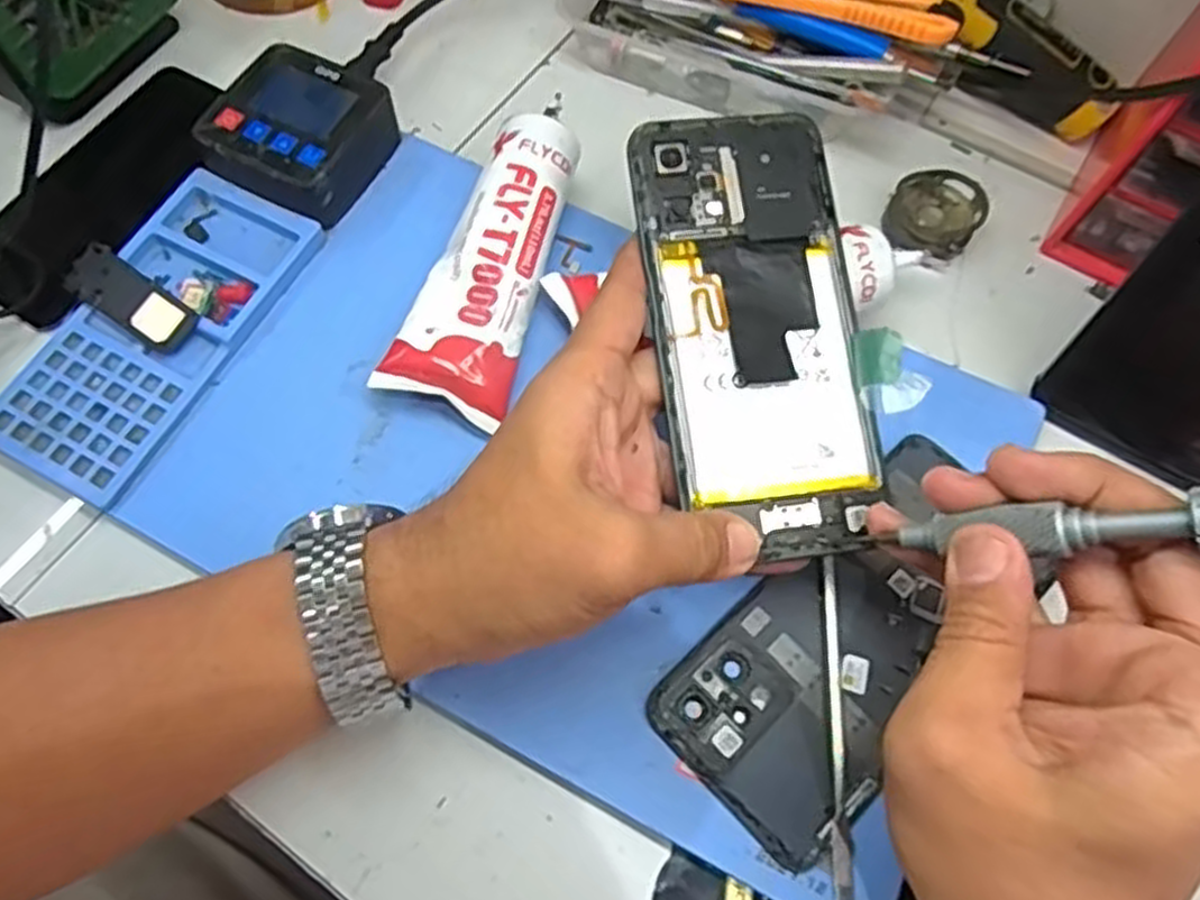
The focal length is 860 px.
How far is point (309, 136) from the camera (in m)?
0.382
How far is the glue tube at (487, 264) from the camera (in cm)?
37.0
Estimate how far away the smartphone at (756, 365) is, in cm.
30.9
